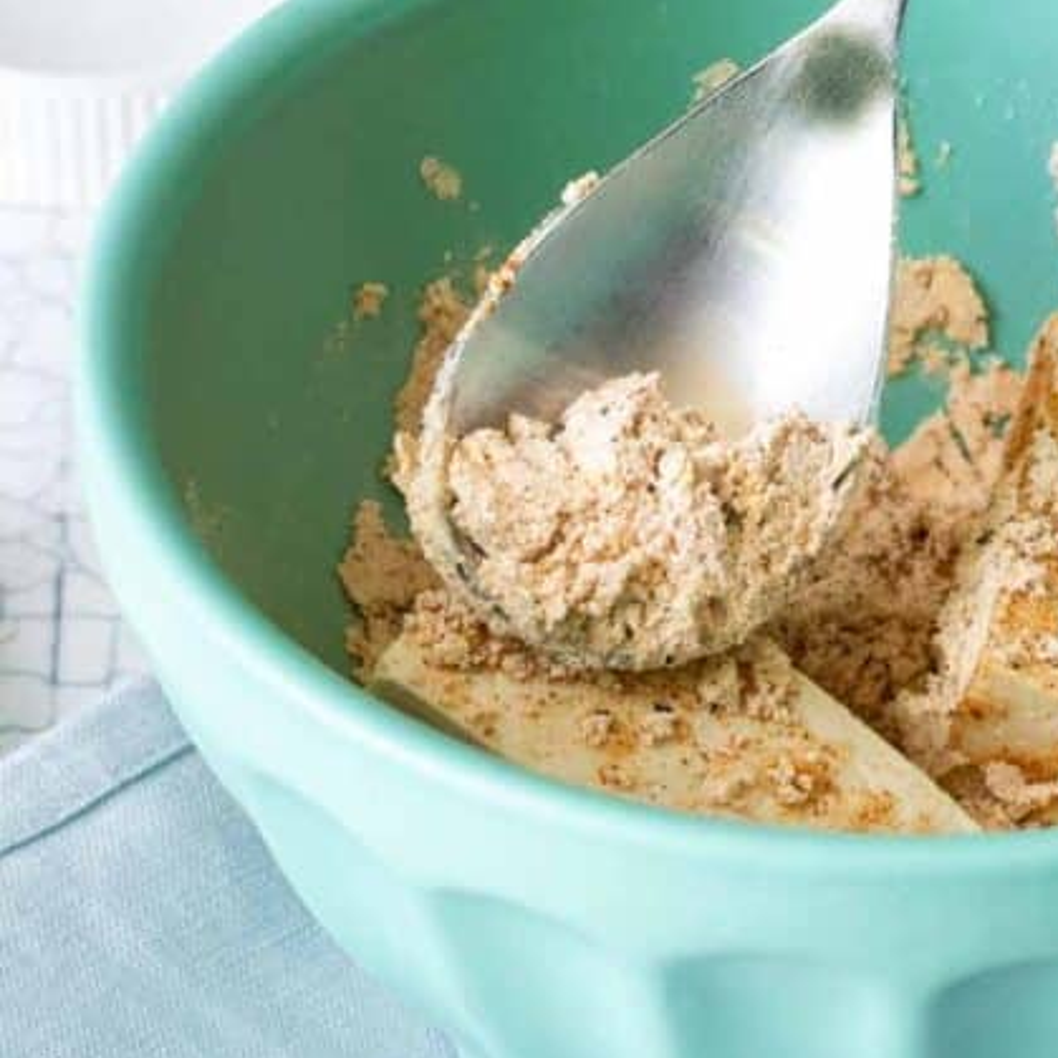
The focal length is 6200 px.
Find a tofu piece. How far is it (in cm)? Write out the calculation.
Position in the image: (662, 733)
Endpoints: (380, 665), (968, 824)
Size in pixels = √((968 - 380)² + (824 - 665)²) = 609 px
Physical size ≈ 6.2 cm
Distance from the camera = focal length · physical size / size in pixels = 6200 · 6.2 / 609 = 63.1 cm
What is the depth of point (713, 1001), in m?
0.568
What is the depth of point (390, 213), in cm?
66.6
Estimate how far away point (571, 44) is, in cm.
67.5
